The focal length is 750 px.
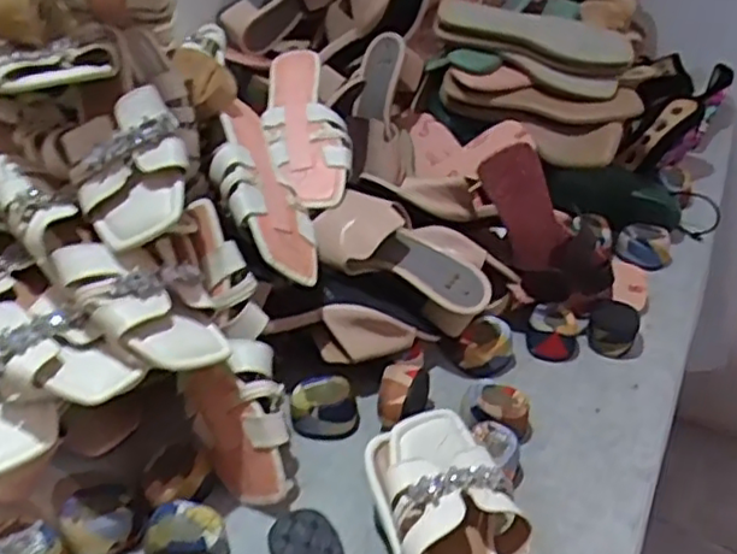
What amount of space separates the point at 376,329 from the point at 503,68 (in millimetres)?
360

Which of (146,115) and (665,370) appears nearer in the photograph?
(146,115)

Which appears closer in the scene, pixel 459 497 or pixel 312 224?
pixel 459 497

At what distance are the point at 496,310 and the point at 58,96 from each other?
1.549ft

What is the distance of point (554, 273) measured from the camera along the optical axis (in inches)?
29.64

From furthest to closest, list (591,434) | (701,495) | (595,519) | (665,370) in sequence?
(701,495) → (665,370) → (591,434) → (595,519)

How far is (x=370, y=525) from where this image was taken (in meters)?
0.602

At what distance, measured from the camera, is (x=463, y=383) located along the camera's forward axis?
2.441 ft

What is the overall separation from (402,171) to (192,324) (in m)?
0.365

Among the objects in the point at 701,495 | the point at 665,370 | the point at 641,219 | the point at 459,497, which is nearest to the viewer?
the point at 459,497

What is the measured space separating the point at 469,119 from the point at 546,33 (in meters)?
0.134

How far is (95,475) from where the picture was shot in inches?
25.35

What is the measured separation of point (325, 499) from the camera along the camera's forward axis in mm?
632

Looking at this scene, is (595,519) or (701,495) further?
(701,495)

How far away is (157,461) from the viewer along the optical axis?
608 millimetres

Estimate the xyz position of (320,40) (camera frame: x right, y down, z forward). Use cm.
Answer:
(-6.3, -31.4, 99.0)

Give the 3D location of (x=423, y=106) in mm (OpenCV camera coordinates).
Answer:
(69, -216, 945)

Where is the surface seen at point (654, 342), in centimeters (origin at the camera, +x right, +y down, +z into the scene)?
(30.6, 7.0, 79.9)

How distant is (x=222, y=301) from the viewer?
1.991 feet

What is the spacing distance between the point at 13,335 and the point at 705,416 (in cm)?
147.1

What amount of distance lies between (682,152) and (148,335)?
779 millimetres

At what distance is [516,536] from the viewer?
1.810 ft

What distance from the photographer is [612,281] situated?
2.601 feet
